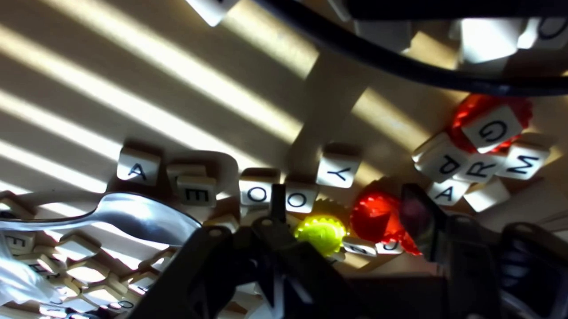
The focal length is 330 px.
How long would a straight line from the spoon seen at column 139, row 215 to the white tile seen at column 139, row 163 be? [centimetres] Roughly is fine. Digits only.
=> 3
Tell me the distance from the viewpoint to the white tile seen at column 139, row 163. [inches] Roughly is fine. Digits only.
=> 6
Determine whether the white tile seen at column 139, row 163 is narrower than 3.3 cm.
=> yes
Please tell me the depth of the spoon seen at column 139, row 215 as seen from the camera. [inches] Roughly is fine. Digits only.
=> 7
